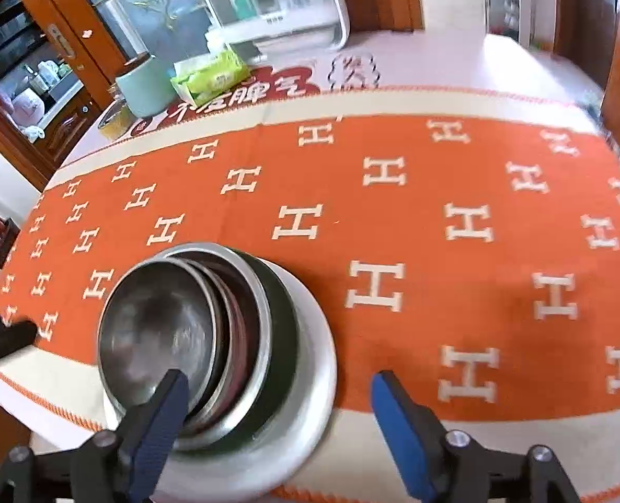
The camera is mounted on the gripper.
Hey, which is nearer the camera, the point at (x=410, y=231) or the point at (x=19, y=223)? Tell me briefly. The point at (x=410, y=231), I think.
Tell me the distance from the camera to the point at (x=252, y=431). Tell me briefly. Depth: 7.5in.
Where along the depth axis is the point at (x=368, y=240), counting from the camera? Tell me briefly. The point at (x=368, y=240) sits about 11.9in away.
